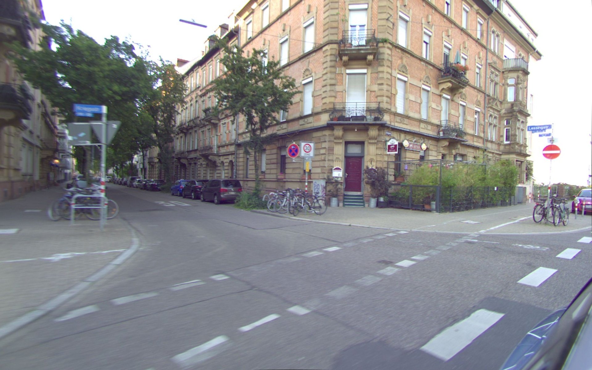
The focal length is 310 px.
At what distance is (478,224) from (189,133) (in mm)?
35650

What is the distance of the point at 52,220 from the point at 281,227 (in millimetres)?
7399

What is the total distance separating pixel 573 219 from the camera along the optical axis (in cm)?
1383

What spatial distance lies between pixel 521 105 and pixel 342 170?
21.5 metres

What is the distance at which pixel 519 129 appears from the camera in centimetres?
2854

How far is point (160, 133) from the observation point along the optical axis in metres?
36.3

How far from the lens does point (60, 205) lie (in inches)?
381

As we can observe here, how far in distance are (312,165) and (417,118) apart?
7.13 meters

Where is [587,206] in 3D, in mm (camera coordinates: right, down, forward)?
(15394, 1228, 15924)

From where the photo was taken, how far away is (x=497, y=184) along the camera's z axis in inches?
750

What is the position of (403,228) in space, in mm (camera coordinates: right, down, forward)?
(3673, 1506, 10076)

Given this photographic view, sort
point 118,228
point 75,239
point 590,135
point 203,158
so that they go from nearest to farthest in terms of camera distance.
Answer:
point 75,239, point 118,228, point 203,158, point 590,135

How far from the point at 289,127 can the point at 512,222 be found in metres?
13.3

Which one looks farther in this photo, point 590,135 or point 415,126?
point 590,135

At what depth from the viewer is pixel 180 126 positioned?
4279cm

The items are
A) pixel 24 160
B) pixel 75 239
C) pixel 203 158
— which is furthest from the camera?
pixel 203 158

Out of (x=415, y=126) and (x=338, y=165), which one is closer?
(x=338, y=165)

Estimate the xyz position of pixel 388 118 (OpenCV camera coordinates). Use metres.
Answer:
(5.38, -3.39, 17.08)

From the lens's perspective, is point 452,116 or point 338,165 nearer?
point 338,165

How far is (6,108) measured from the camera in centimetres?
1348

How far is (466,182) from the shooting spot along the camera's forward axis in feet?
52.8

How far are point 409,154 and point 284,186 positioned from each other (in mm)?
8278

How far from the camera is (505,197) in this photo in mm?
19832
